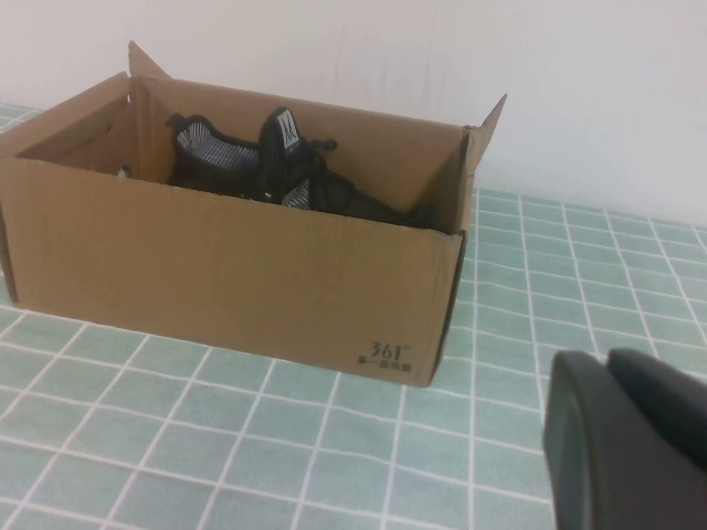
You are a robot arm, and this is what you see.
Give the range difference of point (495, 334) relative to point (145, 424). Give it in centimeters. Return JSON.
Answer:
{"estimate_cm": 12}
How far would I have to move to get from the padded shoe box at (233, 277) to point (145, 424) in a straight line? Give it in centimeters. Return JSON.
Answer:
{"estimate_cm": 11}
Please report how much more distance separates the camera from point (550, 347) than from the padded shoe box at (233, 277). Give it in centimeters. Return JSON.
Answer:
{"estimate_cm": 8}
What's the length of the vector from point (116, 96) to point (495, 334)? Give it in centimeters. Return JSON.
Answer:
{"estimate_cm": 38}
